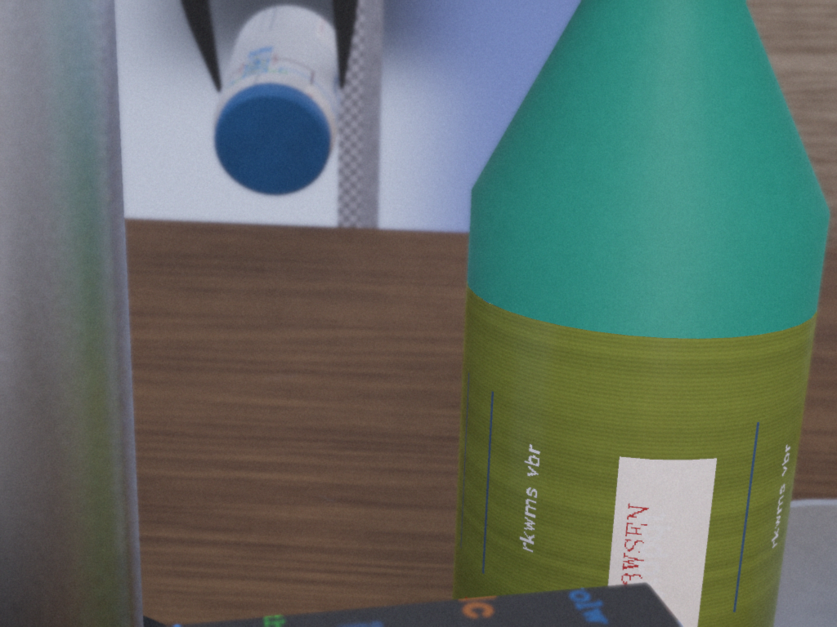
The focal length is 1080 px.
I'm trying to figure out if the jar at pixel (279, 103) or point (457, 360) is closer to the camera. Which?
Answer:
point (457, 360)
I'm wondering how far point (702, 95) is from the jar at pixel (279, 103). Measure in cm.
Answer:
43.9
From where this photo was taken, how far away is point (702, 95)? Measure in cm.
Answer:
16.0
